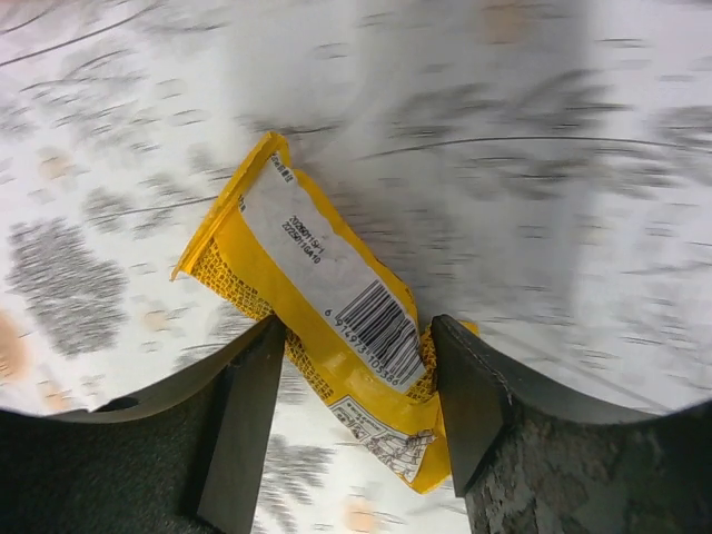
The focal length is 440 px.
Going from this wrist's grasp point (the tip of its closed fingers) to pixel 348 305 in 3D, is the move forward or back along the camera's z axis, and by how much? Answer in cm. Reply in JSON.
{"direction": "back", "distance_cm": 2.0}

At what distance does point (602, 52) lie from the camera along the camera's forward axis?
119 millimetres

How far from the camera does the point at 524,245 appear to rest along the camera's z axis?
0.139m

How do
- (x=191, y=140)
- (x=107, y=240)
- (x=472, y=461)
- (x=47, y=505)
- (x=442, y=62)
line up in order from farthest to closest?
(x=107, y=240)
(x=191, y=140)
(x=442, y=62)
(x=472, y=461)
(x=47, y=505)

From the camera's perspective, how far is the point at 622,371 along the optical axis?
143mm

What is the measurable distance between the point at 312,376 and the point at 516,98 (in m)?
0.104

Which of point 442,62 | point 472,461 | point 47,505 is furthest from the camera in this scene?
point 442,62

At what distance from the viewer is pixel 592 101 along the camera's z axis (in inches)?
4.85

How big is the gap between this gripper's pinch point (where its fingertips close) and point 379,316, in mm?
20

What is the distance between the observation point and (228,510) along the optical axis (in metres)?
0.089

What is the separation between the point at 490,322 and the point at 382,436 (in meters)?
0.052

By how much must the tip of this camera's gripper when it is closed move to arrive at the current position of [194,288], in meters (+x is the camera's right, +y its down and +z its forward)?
(-0.065, -0.012, 0.022)

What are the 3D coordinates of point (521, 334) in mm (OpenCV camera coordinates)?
(55, 21, 147)

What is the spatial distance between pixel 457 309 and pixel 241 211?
78 millimetres

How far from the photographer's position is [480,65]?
0.127 metres

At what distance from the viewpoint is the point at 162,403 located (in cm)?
7.5

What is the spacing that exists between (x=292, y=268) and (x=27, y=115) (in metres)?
0.130

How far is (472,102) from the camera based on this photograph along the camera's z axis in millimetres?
130

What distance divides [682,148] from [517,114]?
0.046 m

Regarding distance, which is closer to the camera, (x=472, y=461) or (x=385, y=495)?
(x=472, y=461)

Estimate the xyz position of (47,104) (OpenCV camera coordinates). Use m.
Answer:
(-0.118, -0.064, 0.163)

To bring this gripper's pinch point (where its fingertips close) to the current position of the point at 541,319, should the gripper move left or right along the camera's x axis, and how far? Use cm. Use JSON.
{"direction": "right", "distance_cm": 6.1}

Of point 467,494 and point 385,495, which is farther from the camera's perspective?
point 385,495

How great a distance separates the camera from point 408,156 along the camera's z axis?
0.455 feet

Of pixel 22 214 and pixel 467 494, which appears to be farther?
pixel 22 214

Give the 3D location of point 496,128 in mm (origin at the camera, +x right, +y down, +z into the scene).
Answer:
(41, -43, 131)

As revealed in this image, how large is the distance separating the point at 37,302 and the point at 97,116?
0.091 m
